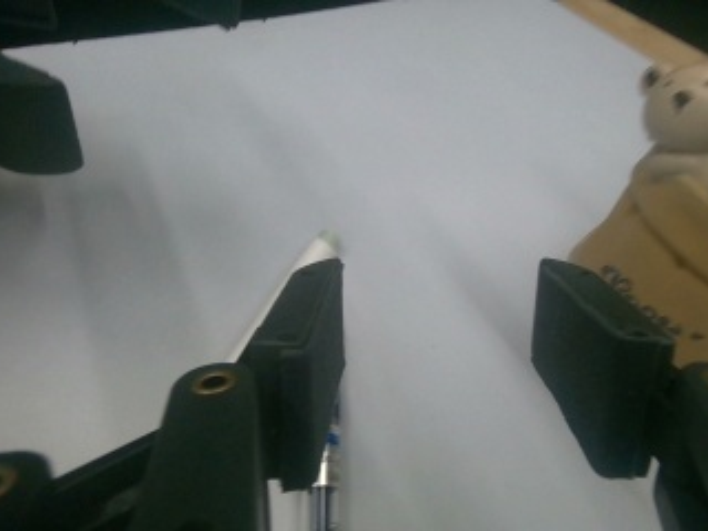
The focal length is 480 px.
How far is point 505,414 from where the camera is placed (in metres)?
0.167

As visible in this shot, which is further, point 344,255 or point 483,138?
point 483,138

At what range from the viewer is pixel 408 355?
183 mm

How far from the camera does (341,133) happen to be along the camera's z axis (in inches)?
10.93

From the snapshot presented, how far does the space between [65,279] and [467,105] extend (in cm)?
23.9

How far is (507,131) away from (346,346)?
175 millimetres

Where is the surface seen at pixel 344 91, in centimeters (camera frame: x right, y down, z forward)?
(-0.6, -11.1, 30.8)

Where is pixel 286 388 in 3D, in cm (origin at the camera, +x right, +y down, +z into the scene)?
(-0.9, 1.7, 6.9)

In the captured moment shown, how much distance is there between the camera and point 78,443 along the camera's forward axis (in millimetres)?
162

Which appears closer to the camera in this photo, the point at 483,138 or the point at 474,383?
the point at 474,383

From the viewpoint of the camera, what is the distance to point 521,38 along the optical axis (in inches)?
14.39

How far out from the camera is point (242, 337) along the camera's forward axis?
7.40 inches

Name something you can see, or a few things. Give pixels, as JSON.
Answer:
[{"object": "white pen", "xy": [315, 253]}, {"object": "blue pen", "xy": [328, 474]}]

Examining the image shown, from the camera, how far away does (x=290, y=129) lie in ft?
0.914

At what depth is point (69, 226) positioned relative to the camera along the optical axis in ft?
0.743

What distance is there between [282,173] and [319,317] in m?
0.186

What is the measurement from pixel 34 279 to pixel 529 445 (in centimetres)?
20.4

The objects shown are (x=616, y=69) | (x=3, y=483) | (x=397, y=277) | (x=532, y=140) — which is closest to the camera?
(x=3, y=483)
